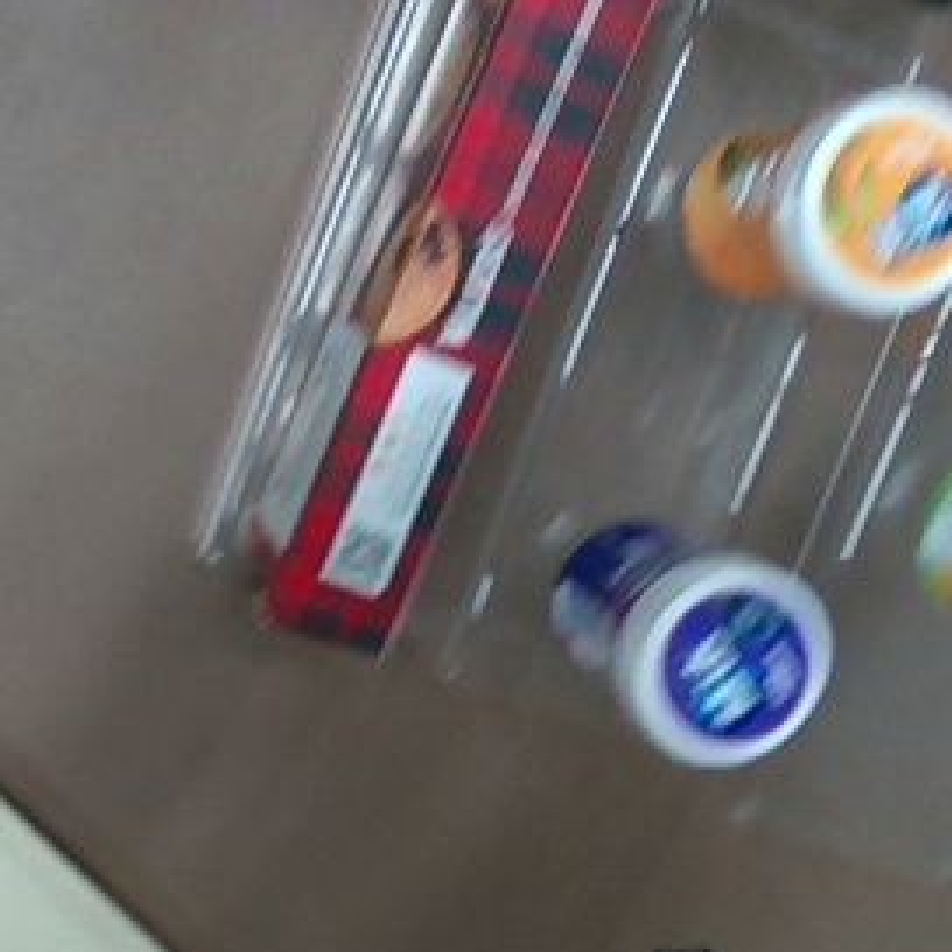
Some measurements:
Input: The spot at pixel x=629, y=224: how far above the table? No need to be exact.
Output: 2cm
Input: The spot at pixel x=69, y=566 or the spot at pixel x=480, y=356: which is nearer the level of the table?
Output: the spot at pixel x=69, y=566
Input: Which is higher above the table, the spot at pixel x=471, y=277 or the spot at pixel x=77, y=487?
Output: the spot at pixel x=471, y=277
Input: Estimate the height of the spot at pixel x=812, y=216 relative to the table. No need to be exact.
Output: 17cm
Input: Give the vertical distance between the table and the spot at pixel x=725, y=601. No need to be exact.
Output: 17cm
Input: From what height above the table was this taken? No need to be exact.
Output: 51cm
